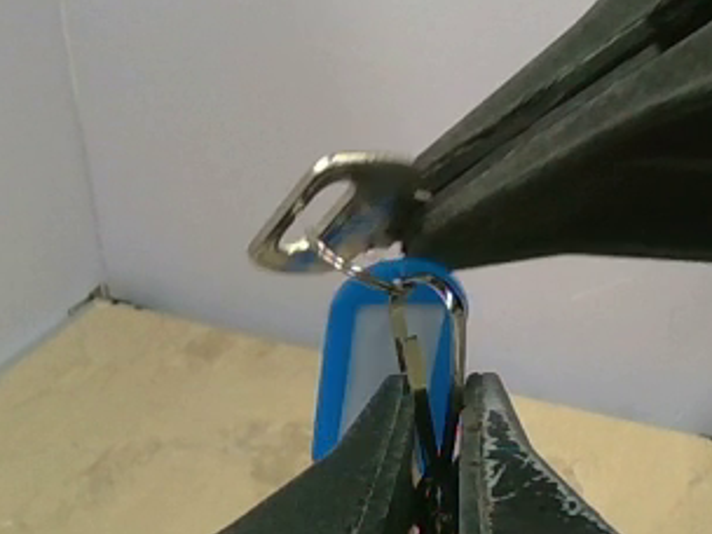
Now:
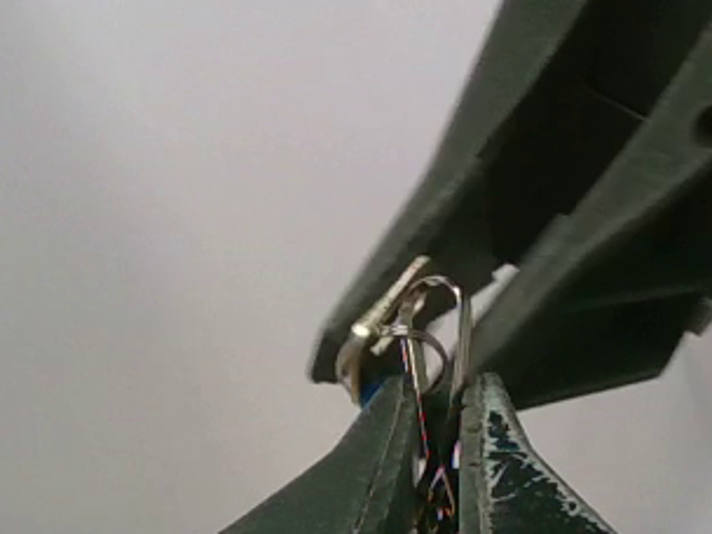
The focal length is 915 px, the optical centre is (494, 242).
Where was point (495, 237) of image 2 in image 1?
moved
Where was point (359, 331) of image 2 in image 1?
moved
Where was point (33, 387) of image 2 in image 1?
[201, 111]
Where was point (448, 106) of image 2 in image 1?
out of view
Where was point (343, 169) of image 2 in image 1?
out of view
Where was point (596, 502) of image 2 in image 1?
out of view
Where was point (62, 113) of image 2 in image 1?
out of view
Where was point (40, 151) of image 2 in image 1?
out of view
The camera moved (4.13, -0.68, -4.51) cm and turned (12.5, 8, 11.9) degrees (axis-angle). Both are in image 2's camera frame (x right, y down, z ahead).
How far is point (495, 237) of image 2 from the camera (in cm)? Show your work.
Same point in image 1: it moved, so can't triangulate
Estimated depth ≈ 19.3 cm
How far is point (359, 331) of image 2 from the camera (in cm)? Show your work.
Same point in image 1: it moved, so can't triangulate
Estimated depth ≈ 16.1 cm
